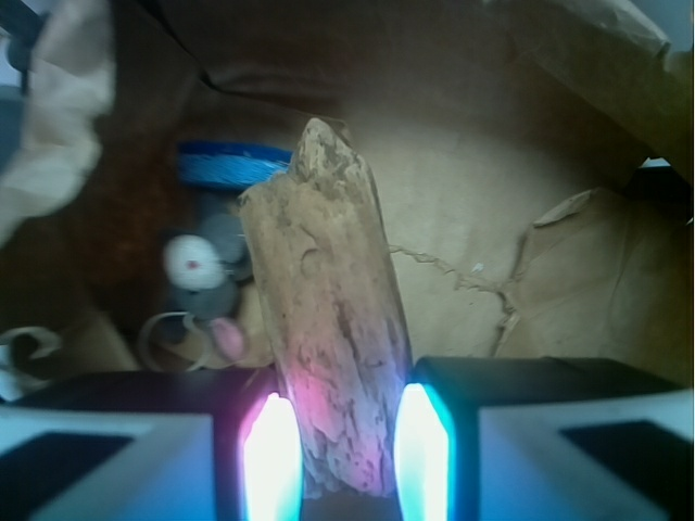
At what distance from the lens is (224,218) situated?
18.1 centimetres

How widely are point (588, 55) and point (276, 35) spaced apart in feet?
0.429

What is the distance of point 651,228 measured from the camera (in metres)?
0.153

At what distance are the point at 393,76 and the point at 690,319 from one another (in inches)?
6.98

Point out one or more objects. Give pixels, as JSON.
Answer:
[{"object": "wood chip", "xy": [331, 326]}]

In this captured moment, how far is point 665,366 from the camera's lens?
0.146 m

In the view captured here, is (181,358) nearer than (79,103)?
No

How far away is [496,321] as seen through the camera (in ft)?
0.554

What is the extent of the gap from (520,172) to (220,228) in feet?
0.488

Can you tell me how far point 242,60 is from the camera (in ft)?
0.587

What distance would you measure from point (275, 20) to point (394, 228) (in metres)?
0.111

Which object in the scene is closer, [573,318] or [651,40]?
[651,40]

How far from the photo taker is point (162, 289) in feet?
0.616

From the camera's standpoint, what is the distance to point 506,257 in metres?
0.170

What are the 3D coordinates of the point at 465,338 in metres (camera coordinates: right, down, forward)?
(0.065, 0.034, 0.170)

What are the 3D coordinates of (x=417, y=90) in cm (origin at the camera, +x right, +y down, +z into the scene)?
(4.3, -8.6, 17.2)

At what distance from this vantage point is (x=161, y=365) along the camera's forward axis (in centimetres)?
18.4

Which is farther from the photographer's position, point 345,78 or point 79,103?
point 345,78
